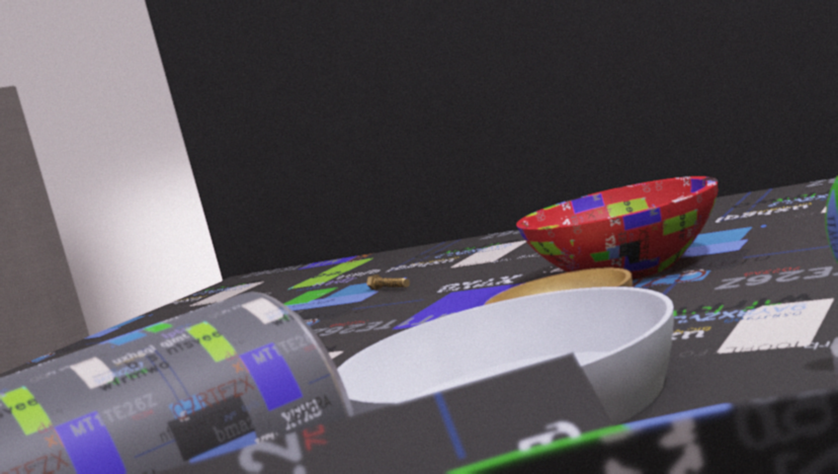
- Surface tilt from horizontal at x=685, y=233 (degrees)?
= 51
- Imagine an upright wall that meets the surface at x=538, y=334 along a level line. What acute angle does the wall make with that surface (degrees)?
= 20
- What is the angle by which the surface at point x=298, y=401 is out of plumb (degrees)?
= 15
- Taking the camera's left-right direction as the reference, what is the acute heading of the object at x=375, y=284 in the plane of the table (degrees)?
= 55
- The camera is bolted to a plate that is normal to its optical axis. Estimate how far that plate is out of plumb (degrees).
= 7
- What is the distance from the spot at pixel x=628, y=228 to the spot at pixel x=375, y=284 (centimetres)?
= 23.6
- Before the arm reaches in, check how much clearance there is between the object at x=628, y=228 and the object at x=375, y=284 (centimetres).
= 11.4
